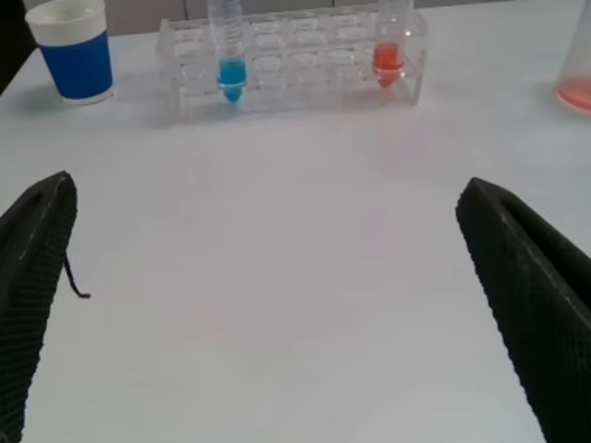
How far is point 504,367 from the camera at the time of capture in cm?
28.4

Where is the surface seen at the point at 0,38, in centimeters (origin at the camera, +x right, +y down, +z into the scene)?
(-162.1, -101.6, 253.7)

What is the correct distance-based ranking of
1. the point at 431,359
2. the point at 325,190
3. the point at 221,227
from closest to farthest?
the point at 431,359
the point at 221,227
the point at 325,190

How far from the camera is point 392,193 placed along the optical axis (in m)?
0.390

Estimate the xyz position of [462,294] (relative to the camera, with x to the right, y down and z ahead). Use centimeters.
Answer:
(9.9, 4.4, 32.1)

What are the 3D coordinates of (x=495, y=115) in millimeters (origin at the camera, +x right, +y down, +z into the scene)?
(174, -94, 473)

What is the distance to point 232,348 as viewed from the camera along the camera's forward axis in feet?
0.941

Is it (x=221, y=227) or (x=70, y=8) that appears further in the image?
(x=70, y=8)

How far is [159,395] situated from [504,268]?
212 mm

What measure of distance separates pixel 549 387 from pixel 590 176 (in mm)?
367

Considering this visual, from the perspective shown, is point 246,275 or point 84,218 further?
point 84,218

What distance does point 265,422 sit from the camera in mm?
256

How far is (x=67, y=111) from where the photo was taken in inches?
19.21

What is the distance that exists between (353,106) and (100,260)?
277 millimetres

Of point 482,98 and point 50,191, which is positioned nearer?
point 50,191

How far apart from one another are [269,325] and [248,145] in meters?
0.192

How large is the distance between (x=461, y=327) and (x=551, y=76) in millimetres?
338

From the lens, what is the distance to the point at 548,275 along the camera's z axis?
9.3cm

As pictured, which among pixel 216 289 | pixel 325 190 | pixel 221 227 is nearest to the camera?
pixel 216 289

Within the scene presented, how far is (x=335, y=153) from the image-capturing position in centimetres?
42.9

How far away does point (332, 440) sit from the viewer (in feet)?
0.823

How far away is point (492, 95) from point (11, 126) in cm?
46.7

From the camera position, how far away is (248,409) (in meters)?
0.261
